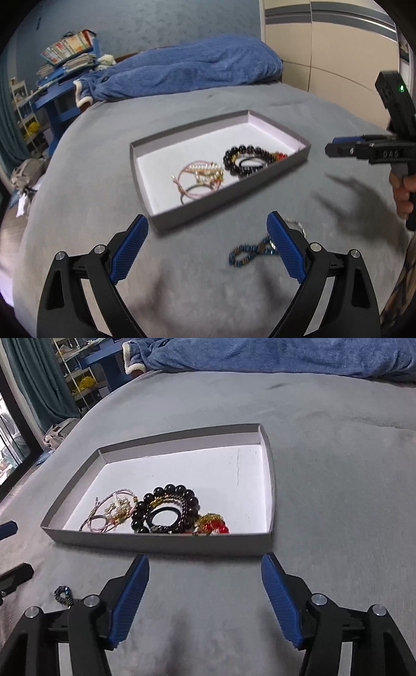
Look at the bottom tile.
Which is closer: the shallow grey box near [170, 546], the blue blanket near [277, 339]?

shallow grey box

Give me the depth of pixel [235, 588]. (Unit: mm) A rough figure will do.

176

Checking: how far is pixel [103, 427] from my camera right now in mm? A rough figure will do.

543

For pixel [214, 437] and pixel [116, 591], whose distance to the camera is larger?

pixel [214, 437]

